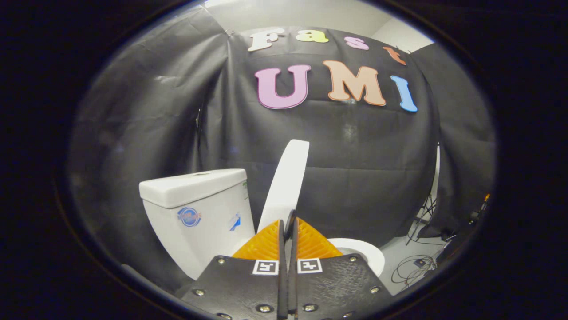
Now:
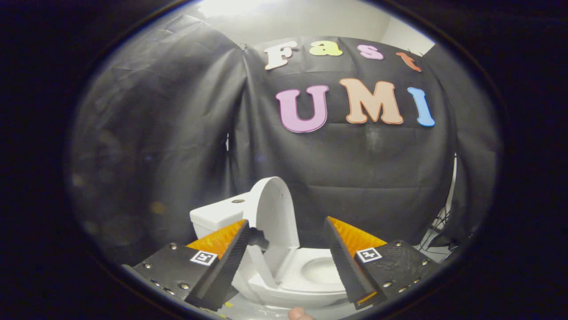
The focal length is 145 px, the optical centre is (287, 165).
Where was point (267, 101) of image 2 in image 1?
[245, 79]
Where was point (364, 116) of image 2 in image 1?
[346, 94]
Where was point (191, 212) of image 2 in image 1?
[141, 184]
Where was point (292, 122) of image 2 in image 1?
[269, 98]
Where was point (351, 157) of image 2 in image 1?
[331, 135]
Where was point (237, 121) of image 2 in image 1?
[210, 97]
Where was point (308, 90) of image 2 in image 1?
[289, 68]
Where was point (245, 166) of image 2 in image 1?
[214, 143]
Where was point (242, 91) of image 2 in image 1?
[220, 70]
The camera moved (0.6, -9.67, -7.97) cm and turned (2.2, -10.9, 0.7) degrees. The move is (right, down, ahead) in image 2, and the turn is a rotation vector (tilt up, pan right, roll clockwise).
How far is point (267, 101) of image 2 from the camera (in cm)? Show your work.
Same point in image 1: (245, 79)
Lens distortion: too large to triangulate
Depth ≈ 83.9 cm
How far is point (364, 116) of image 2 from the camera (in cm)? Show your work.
Same point in image 1: (346, 94)
Lens distortion: too large to triangulate
Depth ≈ 65.6 cm
